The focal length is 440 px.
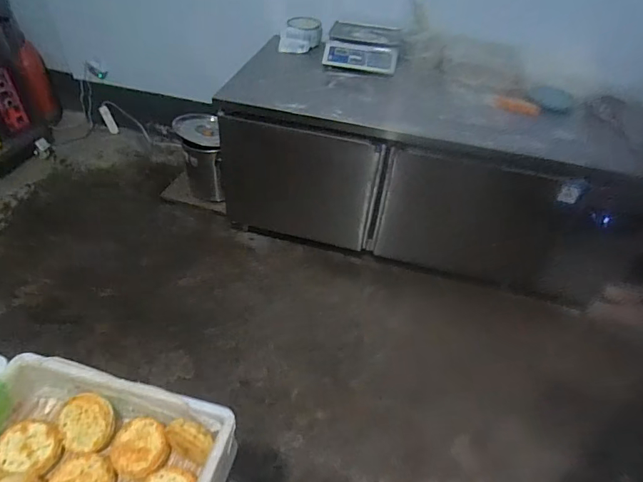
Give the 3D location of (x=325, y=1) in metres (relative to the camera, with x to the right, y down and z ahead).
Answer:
(0.020, -1.379, 2.591)

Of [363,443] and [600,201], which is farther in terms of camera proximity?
[600,201]

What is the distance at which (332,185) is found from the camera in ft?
7.314

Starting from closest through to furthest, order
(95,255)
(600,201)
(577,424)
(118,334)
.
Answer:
(577,424) → (600,201) → (118,334) → (95,255)

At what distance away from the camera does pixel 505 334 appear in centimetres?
200.7

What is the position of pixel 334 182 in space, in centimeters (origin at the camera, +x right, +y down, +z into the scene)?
(6.1, -29.3, 221.1)

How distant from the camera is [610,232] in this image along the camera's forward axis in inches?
70.34

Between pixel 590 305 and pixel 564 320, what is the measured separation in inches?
4.56

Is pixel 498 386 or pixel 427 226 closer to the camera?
pixel 498 386

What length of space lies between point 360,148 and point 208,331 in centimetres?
112.2

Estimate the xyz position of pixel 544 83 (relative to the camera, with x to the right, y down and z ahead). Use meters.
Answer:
(1.066, -0.750, 2.177)

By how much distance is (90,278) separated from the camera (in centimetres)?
223.1

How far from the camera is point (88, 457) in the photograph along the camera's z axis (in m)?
0.704

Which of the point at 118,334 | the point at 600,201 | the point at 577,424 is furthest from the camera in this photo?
the point at 118,334

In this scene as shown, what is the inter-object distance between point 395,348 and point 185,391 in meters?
0.994

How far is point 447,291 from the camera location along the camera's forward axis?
219.3 centimetres

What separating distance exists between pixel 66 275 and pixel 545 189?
2313 millimetres

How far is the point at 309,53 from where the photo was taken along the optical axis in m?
2.247

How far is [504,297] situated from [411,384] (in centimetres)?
59.8

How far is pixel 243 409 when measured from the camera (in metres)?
1.739

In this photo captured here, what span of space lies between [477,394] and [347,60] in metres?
1.613

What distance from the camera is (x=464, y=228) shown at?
207.5 centimetres

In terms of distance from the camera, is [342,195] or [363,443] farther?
[342,195]
